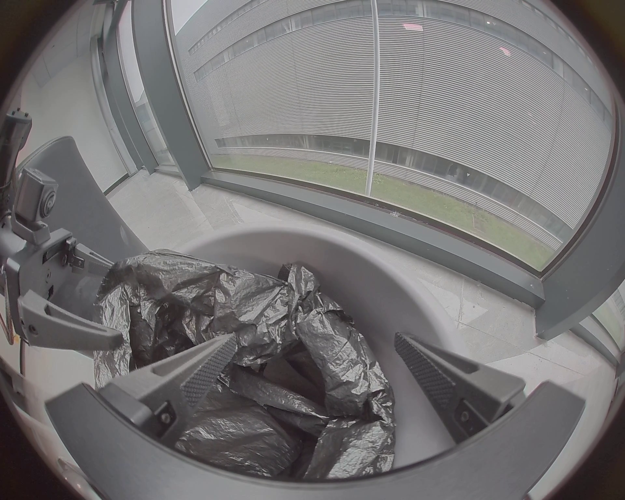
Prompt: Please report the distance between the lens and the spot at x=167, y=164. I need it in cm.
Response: About 124.7 cm from the camera.

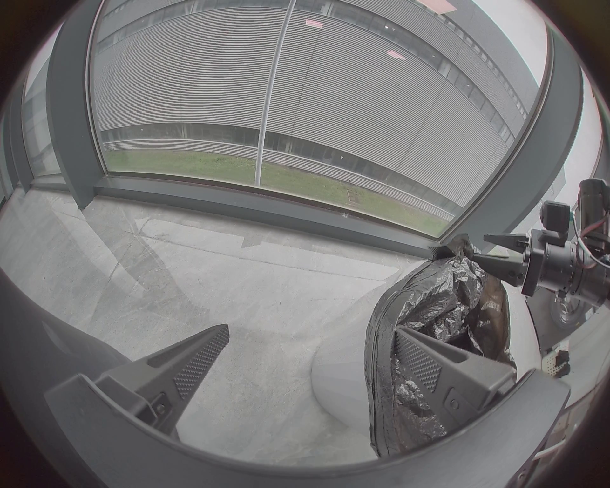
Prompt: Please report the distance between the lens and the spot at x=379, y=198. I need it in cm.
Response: About 49.5 cm from the camera.

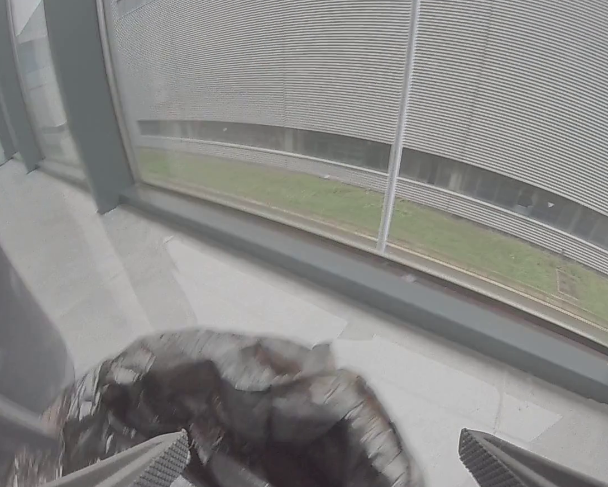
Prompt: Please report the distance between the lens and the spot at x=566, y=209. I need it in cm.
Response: About 33.6 cm from the camera.

